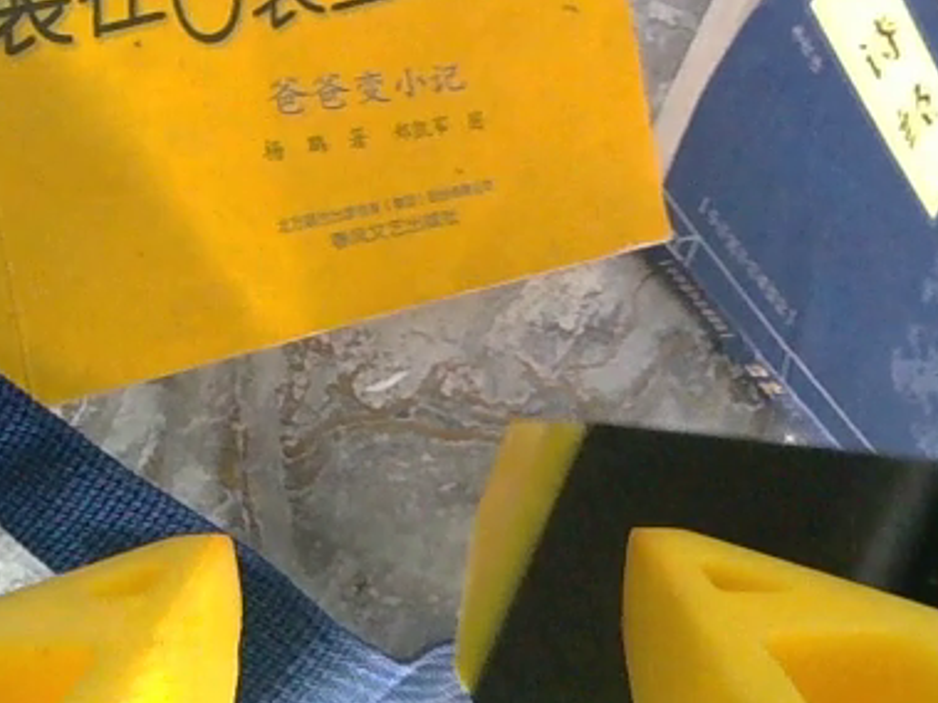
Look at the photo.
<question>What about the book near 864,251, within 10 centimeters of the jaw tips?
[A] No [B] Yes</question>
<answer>A</answer>
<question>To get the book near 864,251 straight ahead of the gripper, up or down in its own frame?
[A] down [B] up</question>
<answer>A</answer>
